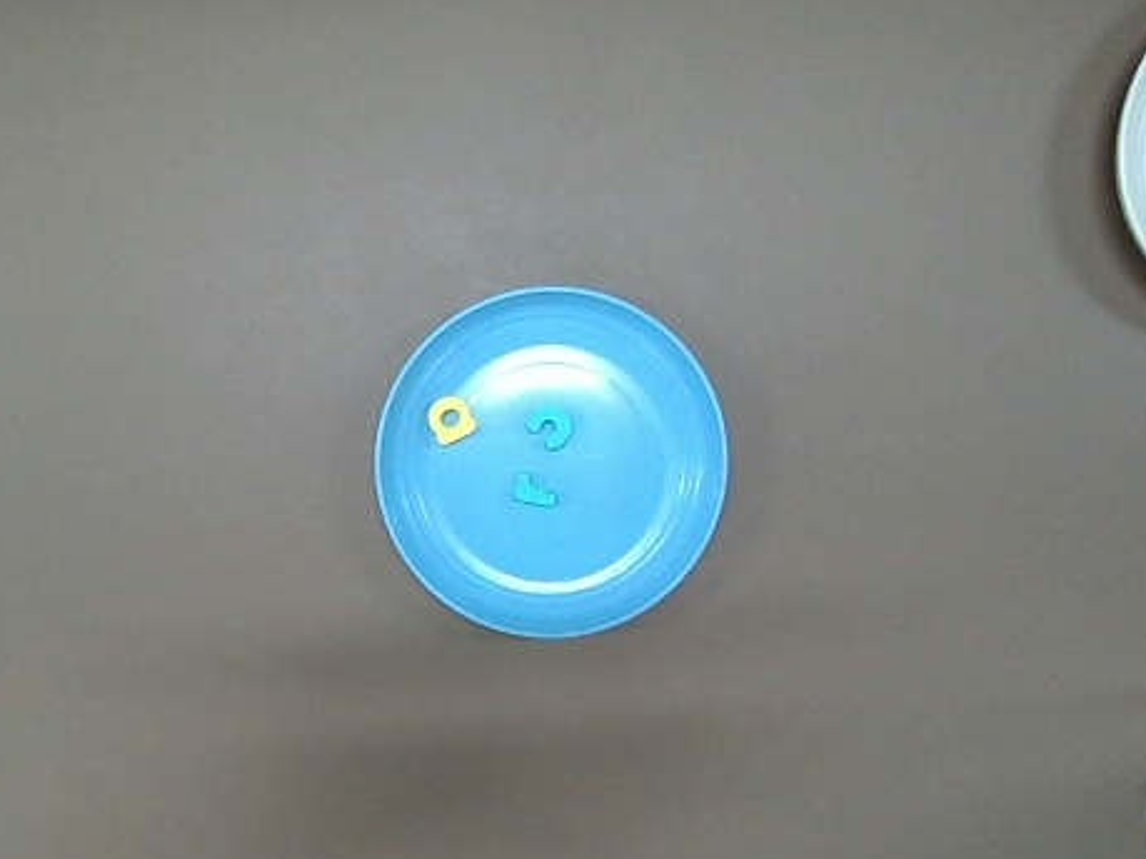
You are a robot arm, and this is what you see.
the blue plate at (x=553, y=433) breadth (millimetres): 197
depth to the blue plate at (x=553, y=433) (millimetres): 558
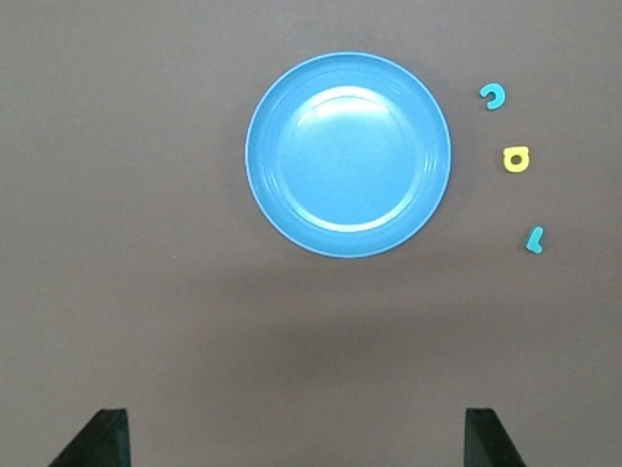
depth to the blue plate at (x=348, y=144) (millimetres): 561
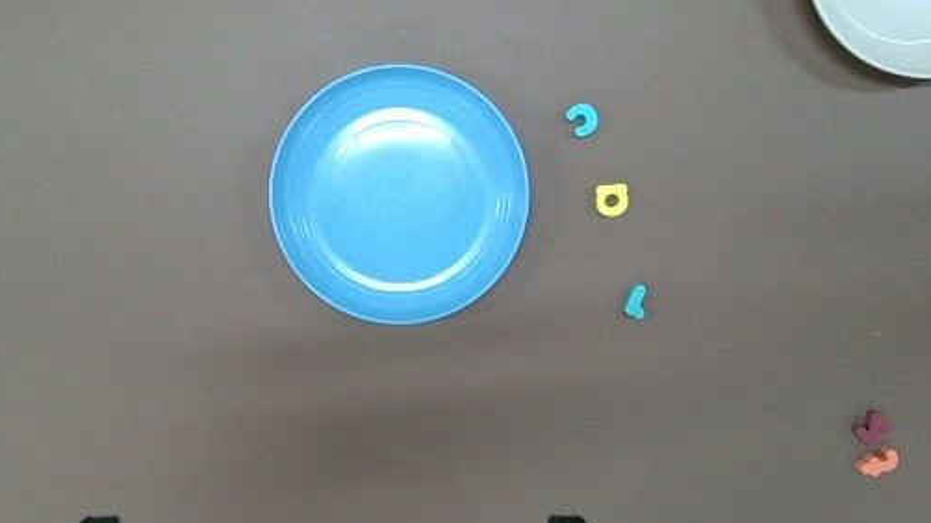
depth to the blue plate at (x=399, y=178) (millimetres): 561
